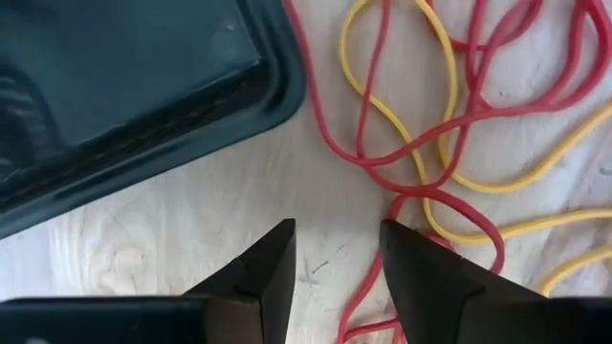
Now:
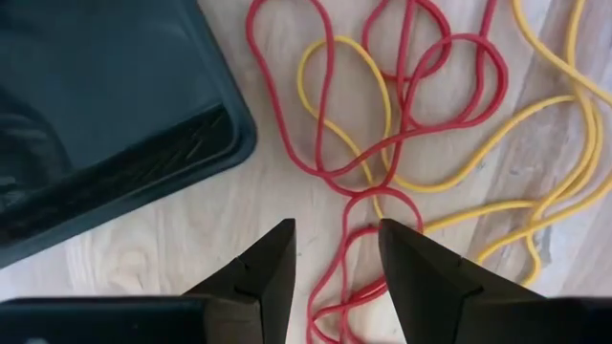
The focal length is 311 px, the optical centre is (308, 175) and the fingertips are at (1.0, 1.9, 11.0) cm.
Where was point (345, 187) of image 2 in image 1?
[390, 180]
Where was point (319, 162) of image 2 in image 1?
[360, 147]
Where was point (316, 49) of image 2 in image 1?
[367, 6]
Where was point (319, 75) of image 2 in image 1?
[369, 41]
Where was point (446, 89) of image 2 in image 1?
[527, 62]
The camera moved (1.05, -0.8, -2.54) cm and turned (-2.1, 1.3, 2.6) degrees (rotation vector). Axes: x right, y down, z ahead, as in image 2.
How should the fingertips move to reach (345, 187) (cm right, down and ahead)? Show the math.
Same point in image 1: (390, 180)
Lens distortion: small
Without the rotation = (390, 180) rotated by (2.1, -1.3, -2.6) degrees = (382, 165)
Shift in x = 382 - 345 = 37 px
Pixels from centre = 382 - 308 = 74 px
Depth = (focal length * move right - pixels from centre * move ahead) / shift = (311 * 1.05 - 74 * (-2.54)) / 37 = (326.55 - (-187.96)) / 37 = 514.51 / 37 = 13.9 cm
Right of the camera = (x - centre x) * depth / focal length = (345 - 308) * 13.9 / 311 = 1.7 cm
Down from the camera = (y - centre y) * depth / focal length = (187 - 175) * 13.9 / 311 = 0.5 cm
From the fingertips = (right, down, depth) - fingertips = (1.7, 0.5, 13.9) - (1.0, 1.9, 11.0) = (0.7, -1.4, 2.9) cm
Would closing now pinch that exact spot? no
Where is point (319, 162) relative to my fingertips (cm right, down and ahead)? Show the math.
Same point in image 1: (360, 147)
Lens distortion: small
Without the rotation = (360, 147) rotated by (2.1, -1.3, -2.6) degrees = (351, 133)
Shift in x = 351 - 319 = 32 px
Pixels from centre = 351 - 308 = 43 px
Depth = (focal length * move right - pixels from centre * move ahead) / shift = (311 * 1.05 - 43 * (-2.54)) / 32 = (326.55 - (-109.22)) / 32 = 435.77 / 32 = 13.6 cm
Right of the camera = (x - centre x) * depth / focal length = (319 - 308) * 13.6 / 311 = 0.5 cm
Down from the camera = (y - centre y) * depth / focal length = (162 - 175) * 13.6 / 311 = -0.6 cm
From the fingertips = (right, down, depth) - fingertips = (0.5, -0.6, 13.6) - (1.0, 1.9, 11.0) = (-0.5, -2.5, 2.6) cm
Would closing now pinch that exact spot? no
